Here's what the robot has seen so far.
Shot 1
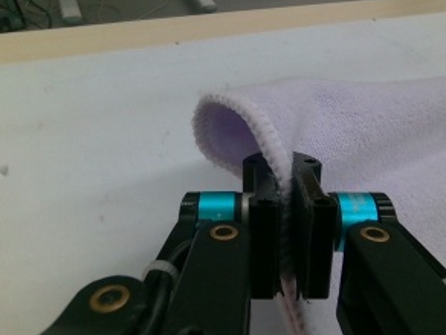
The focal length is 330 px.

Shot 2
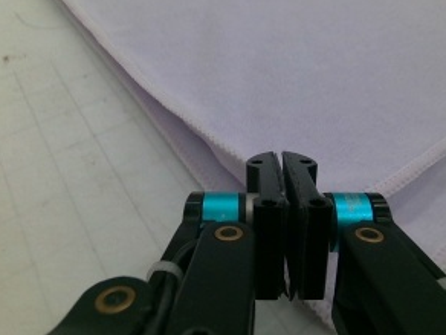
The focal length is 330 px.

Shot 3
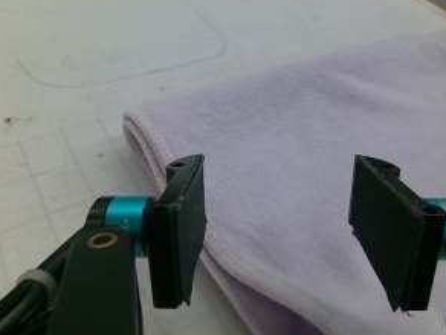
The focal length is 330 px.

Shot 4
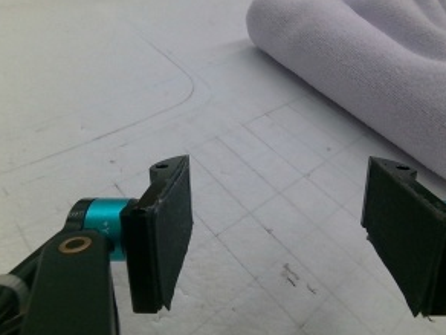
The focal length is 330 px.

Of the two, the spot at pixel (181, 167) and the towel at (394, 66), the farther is the towel at (394, 66).
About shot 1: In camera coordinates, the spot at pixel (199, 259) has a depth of 6.5 centimeters.
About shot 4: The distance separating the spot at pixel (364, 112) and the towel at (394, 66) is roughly 3.1 centimeters.
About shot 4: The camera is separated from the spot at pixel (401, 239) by 8.1 centimeters.
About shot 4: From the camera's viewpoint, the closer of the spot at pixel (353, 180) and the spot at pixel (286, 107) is the spot at pixel (353, 180).
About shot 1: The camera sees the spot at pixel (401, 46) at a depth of 29.2 centimeters.
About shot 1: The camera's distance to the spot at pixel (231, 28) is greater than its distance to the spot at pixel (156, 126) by 9.0 centimeters.
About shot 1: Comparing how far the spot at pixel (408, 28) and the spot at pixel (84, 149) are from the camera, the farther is the spot at pixel (408, 28).
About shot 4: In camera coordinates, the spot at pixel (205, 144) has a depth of 17.9 centimeters.
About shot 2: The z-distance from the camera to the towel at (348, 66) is 19.3 centimeters.
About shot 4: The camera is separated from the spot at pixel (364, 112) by 20.1 centimeters.
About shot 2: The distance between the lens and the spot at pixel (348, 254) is 6.7 centimeters.
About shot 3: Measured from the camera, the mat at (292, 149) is 19.5 centimeters away.
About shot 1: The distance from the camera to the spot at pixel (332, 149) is 16.4 centimeters.
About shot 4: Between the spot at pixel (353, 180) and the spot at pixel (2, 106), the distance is 19.0 centimeters.
